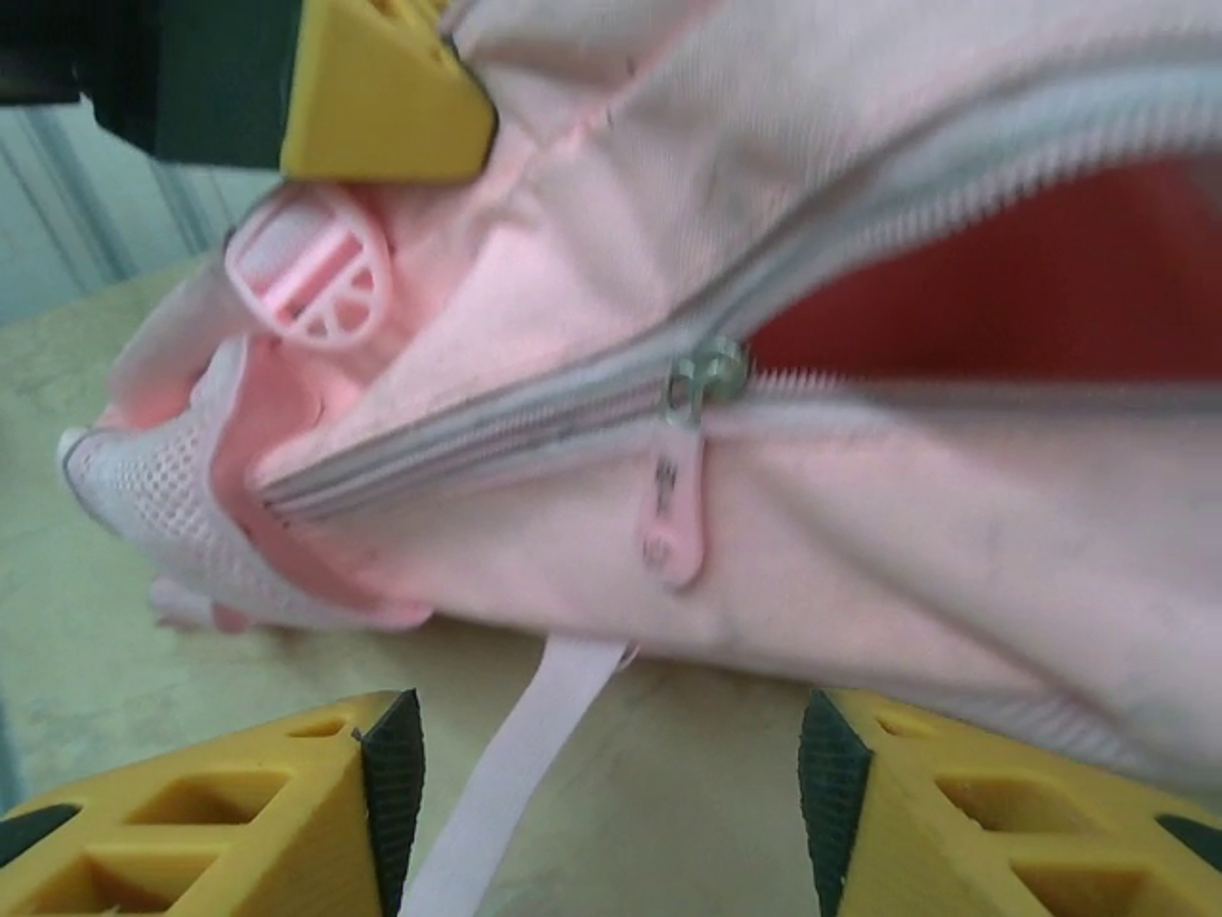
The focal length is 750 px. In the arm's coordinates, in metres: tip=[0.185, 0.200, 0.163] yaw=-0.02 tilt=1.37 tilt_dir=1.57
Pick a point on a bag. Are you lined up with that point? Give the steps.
Bag: pixel (917, 554)
Going straight down, the gripper lands: below the picture
Error right in the picture ≈ 0.046 m
Error up in the picture ≈ 0.029 m
Picture right, in the arm's axes = (cos(yaw), sin(yaw)) = (cos(-0.02), sin(-0.02)) = (1.000, -0.020)
Picture up, in the arm's axes = (-sin(yaw), cos(yaw)) = (0.020, 1.000)
Move = error right × picture right + error up × picture up = 0.046 × (1.000, -0.020) + 0.029 × (0.020, 1.000) = (0.047, 0.028) m
New position = tip + move = (0.185, 0.200) + (0.047, 0.028) = (0.232, 0.228) m
Length of the move = √(0.047² + 0.028²) = 0.055 m
Lined up (within 0.02 m)? 0.055 ≥ 0.02, so no
